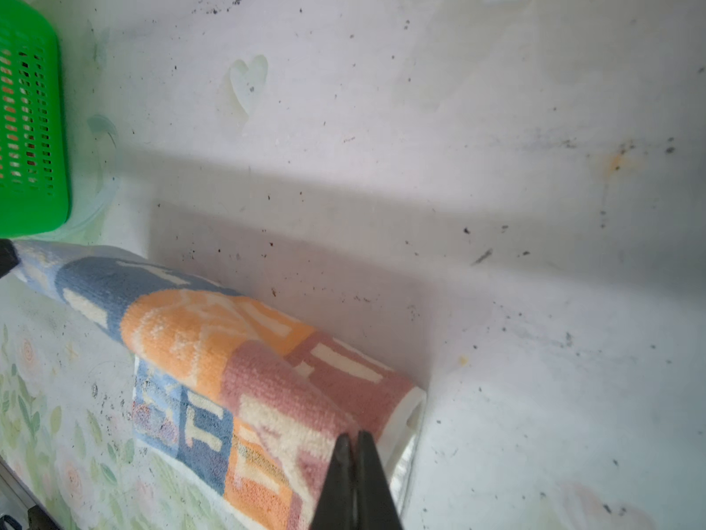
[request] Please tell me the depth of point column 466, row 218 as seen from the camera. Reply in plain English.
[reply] Relative to the camera, point column 466, row 218 sits at a depth of 14.6 cm.
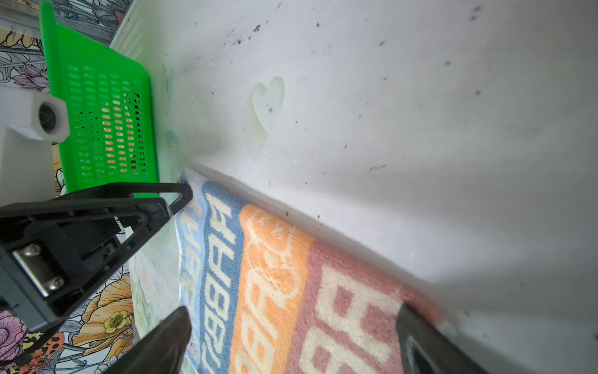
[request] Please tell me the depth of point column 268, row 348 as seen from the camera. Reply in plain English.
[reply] Relative to the camera, point column 268, row 348 sits at a depth of 15.7 cm.
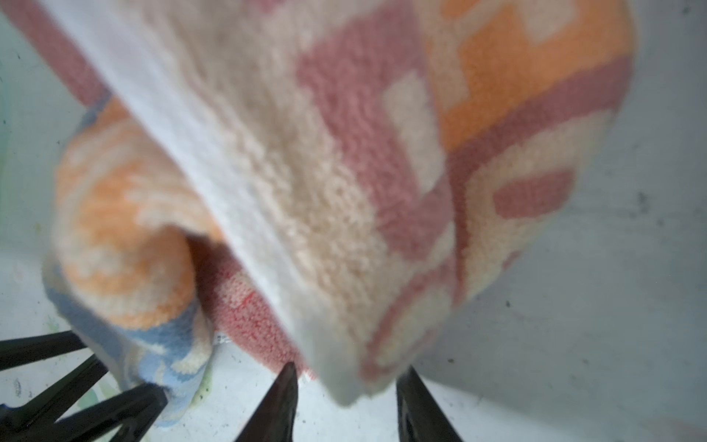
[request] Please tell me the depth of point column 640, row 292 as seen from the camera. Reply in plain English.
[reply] Relative to the camera, point column 640, row 292 sits at a depth of 7.3 cm.
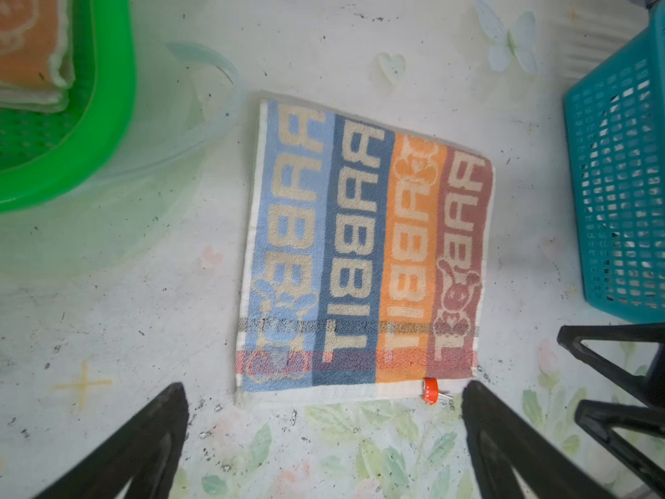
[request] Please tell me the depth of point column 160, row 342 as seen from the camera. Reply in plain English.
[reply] Relative to the camera, point column 160, row 342 sits at a depth of 21.5 cm.
